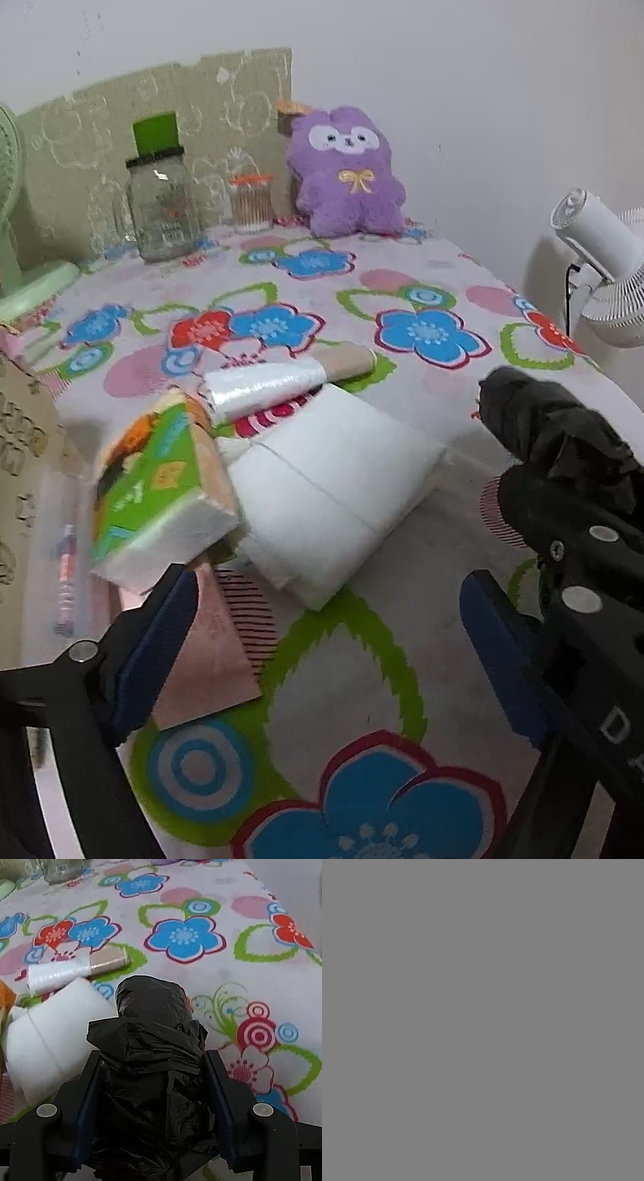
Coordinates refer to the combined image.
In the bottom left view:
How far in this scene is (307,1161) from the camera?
0.222 feet

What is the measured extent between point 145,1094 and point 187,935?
20.6 centimetres

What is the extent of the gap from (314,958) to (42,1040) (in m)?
0.233

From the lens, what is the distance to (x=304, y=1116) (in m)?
0.135

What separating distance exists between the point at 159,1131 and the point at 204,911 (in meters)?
0.266

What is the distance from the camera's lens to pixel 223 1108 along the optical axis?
3.24 inches

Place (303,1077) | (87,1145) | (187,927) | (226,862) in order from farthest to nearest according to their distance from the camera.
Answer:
(226,862), (187,927), (303,1077), (87,1145)

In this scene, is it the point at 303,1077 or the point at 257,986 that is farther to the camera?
the point at 257,986

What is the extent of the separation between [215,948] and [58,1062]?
16.9 centimetres

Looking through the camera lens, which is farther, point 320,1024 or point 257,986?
point 257,986

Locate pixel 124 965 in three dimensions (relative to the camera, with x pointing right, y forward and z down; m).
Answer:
(-0.032, 0.236, -0.048)

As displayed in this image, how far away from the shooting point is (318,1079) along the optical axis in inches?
5.80

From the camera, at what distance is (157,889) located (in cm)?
35.3

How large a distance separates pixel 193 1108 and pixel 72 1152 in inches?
1.80

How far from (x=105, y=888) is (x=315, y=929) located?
0.631 meters

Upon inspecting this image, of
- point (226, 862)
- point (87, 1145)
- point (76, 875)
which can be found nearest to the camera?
point (87, 1145)

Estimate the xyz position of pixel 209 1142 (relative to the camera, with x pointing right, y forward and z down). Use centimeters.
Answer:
(1.9, 9.7, 4.7)

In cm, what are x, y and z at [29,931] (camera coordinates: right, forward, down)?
(-18.0, 33.1, -11.7)

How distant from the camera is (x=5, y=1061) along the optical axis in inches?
6.70

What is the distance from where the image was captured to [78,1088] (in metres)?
0.091

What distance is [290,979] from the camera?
205 millimetres

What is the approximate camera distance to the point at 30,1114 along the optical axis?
76mm
